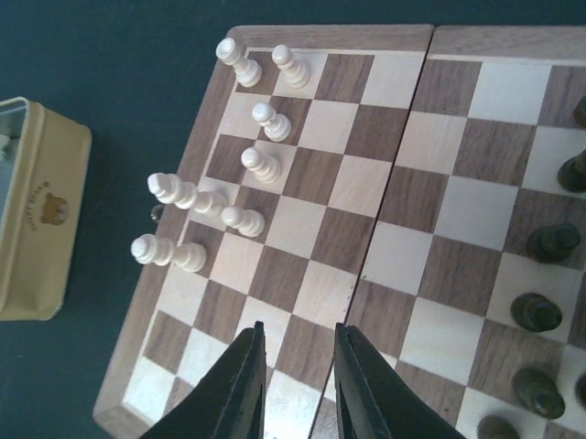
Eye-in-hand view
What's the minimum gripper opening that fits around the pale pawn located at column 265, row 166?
1.4 cm
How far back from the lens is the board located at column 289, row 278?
19.7 cm
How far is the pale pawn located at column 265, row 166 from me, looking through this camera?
20.2 cm
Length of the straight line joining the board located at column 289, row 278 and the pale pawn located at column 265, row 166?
6.4 cm
